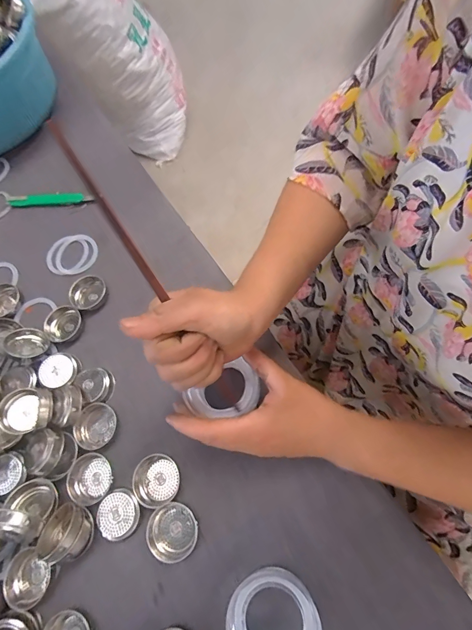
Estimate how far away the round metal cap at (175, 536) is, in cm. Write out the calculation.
Opposite edges: (172, 501), (172, 564)
Actual span ≈ 5.6 cm
Apparent span = 564 - 501 = 63 px
Focal length ≈ 350 px
Distance from the camera = focal length · actual span / apparent span = 350 · 5.6 / 63 = 31.1 cm
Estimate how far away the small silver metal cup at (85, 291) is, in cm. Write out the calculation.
Opposite edges: (68, 293), (107, 293)
Actual span ≈ 4.7 cm
Apparent span = 107 - 68 = 39 px
Distance from the camera = focal length · actual span / apparent span = 350 · 4.7 / 39 = 42.2 cm
